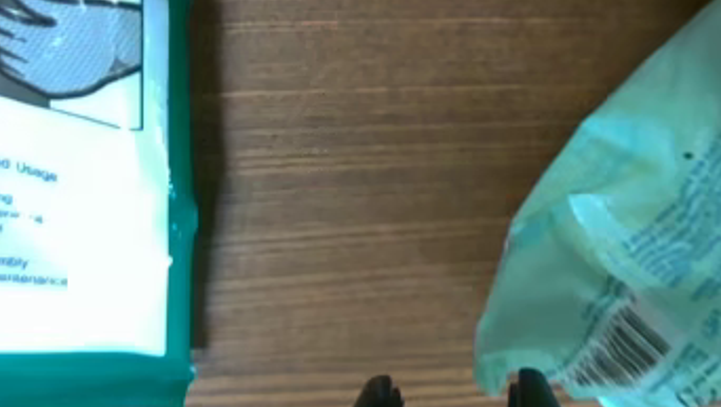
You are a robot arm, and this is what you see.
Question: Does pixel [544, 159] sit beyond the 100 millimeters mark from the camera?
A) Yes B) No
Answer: A) Yes

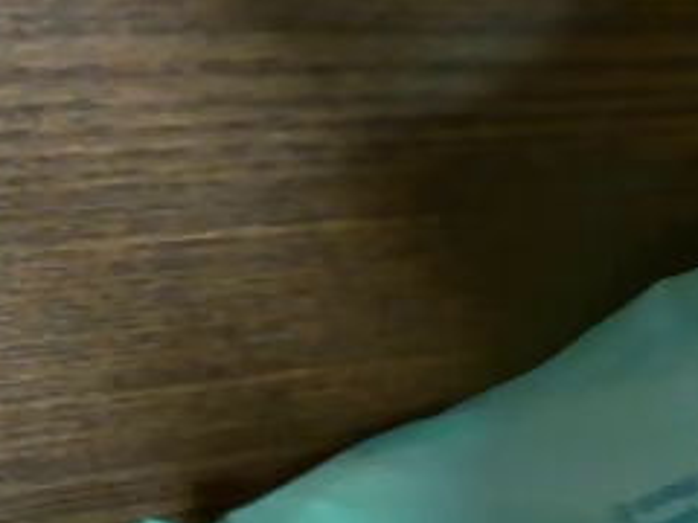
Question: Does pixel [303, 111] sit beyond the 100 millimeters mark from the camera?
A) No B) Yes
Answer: A) No

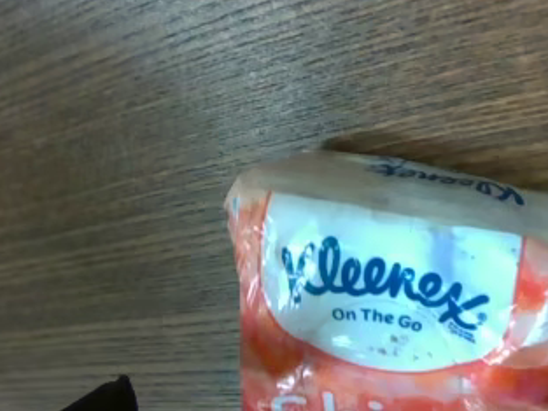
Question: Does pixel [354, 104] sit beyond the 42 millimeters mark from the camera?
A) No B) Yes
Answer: B) Yes

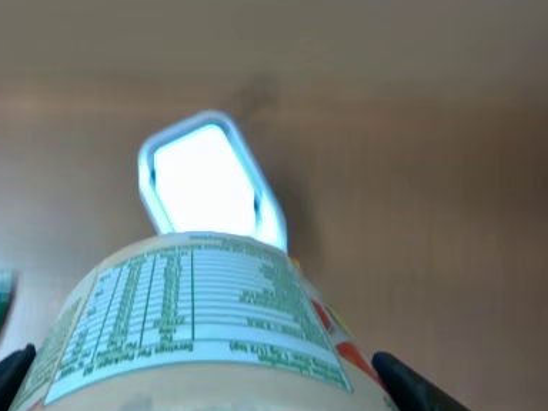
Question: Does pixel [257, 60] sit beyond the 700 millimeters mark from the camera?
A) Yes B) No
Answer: B) No

